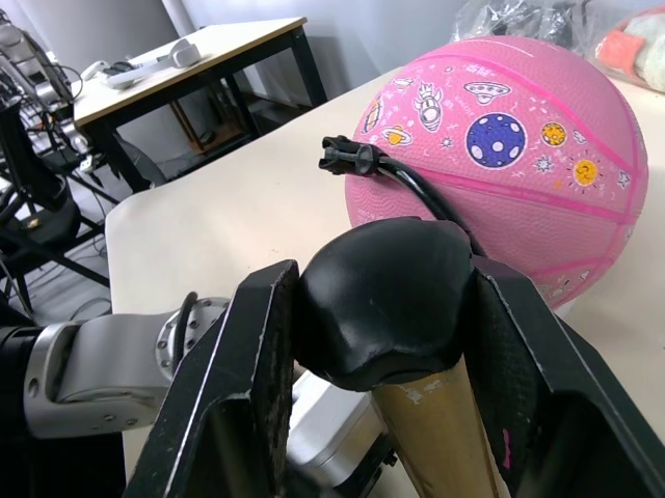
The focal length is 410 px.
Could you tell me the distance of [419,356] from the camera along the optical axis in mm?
70

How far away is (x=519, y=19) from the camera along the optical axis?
560 millimetres

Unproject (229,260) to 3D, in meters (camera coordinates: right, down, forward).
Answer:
(-0.106, 0.013, 0.423)

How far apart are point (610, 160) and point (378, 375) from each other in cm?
15.7

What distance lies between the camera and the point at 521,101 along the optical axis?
0.550ft

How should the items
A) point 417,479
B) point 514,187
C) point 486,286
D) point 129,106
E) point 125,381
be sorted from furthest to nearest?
point 129,106, point 125,381, point 514,187, point 417,479, point 486,286

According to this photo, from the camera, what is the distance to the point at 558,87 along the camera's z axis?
168 mm

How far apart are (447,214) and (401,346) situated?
0.10 meters

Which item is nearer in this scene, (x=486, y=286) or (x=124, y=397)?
(x=486, y=286)

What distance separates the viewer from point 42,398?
0.21 metres

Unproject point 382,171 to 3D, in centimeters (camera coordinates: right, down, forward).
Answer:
(2.3, -3.3, 17.5)

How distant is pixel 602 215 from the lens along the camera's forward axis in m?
0.17

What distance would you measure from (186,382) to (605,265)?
19.8cm

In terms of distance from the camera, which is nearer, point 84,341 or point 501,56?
point 501,56

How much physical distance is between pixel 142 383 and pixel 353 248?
18.6cm

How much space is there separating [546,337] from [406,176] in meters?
0.11

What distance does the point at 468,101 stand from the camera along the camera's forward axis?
0.17 metres

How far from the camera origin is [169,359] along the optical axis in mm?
223

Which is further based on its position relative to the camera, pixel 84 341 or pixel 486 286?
pixel 84 341

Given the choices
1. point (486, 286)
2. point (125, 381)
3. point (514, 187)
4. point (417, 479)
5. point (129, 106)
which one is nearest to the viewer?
point (486, 286)

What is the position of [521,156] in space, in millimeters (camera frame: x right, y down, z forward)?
(78, -38, 164)

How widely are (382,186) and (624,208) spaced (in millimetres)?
106

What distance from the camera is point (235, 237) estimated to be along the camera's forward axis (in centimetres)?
45.7
